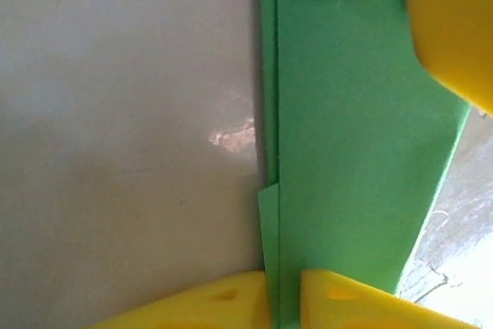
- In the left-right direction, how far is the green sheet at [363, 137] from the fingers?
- right: 1.5 cm
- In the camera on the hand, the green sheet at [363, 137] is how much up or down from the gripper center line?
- up: 3.0 cm
